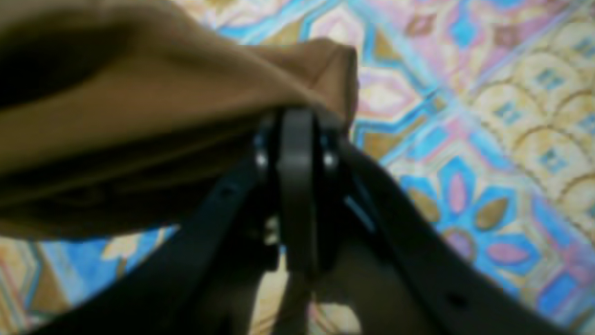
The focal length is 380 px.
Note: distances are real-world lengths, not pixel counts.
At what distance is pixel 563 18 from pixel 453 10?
2.24 inches

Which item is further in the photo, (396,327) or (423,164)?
(423,164)

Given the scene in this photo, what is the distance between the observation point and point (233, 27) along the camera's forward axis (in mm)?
187

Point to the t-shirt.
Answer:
(70, 85)

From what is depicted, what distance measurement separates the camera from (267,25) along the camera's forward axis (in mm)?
187

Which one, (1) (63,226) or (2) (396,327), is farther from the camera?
(1) (63,226)

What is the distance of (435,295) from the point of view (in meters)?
0.057

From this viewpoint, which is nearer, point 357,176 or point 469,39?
point 357,176

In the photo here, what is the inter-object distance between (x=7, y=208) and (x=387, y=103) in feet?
0.559

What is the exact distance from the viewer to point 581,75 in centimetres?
18.0

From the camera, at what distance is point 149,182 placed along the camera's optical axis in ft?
0.467

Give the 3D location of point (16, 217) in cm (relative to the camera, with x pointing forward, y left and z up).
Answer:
(16.1, 11.8, -2.1)

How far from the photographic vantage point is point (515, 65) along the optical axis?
181 millimetres

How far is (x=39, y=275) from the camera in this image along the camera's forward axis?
15.5cm

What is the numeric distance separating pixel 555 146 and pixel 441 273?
0.148 m

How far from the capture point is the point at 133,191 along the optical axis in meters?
0.147

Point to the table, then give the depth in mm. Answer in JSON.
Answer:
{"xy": [552, 85], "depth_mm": 179}

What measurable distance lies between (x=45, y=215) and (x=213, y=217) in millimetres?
123

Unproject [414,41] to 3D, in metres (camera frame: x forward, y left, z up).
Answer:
(0.185, -0.058, 0.062)
